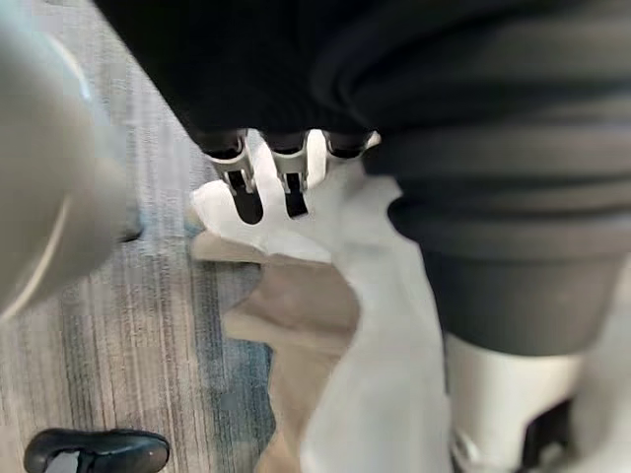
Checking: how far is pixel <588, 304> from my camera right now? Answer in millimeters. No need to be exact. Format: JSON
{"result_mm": 56}

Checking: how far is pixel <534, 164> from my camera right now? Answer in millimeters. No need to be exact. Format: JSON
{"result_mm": 48}

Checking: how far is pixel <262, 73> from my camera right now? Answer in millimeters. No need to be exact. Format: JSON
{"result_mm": 65}

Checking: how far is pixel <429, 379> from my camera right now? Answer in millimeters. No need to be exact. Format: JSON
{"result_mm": 111}

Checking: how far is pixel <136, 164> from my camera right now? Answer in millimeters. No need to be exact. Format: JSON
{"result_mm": 462}

